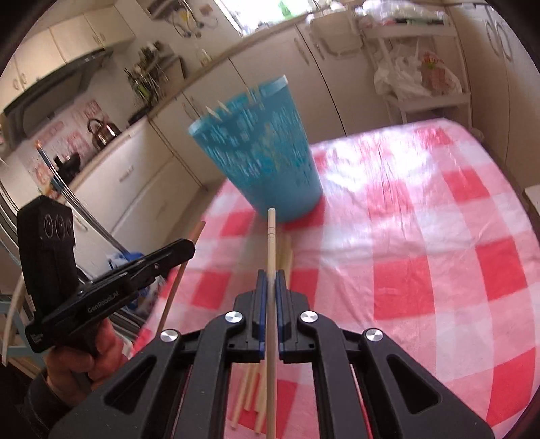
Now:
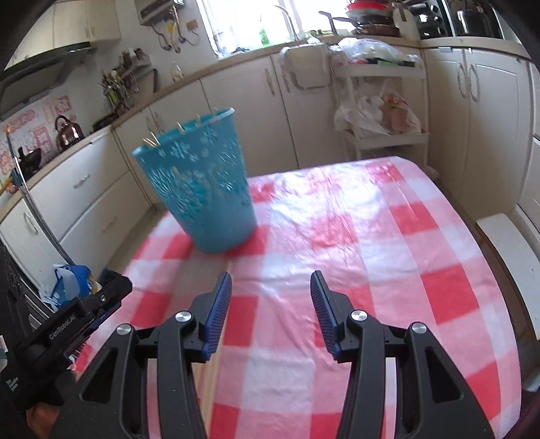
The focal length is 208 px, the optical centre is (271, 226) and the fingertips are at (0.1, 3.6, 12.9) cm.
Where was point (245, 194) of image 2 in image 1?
[308, 162]
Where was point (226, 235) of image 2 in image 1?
[292, 206]
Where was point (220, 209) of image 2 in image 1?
[285, 179]
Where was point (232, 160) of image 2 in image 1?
[292, 128]
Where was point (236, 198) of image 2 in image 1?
[299, 167]
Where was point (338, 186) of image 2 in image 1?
[389, 153]
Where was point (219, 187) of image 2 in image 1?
[281, 157]
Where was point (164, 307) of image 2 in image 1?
[223, 287]
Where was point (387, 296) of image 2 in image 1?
[444, 268]
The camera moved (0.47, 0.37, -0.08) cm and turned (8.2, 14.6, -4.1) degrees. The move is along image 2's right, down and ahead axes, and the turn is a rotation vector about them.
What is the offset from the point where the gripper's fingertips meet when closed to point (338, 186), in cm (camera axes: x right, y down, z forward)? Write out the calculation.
Same point in image 1: (389, 153)
Lens distortion: too large to triangulate
Depth ≈ 31.1 cm
Right of the camera ≈ 10.6 cm
Down from the camera ≈ -6.2 cm
Offset = (right, down, depth) − fingertips = (10.6, -6.2, 31.1) − (0.1, 3.6, 12.9) = (10.5, -9.8, 18.2) cm
Would closing now pinch that exact spot? no
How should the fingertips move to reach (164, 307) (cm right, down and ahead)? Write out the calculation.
Same point in image 1: (223, 287)
Lens distortion: too large to triangulate
Depth ≈ 21.3 cm
Right of the camera ≈ -12.9 cm
Down from the camera ≈ 9.8 cm
Offset = (right, down, depth) − fingertips = (-12.9, 9.8, 21.3) − (0.1, 3.6, 12.9) = (-13.0, 6.2, 8.4) cm
Would closing now pinch that exact spot? no
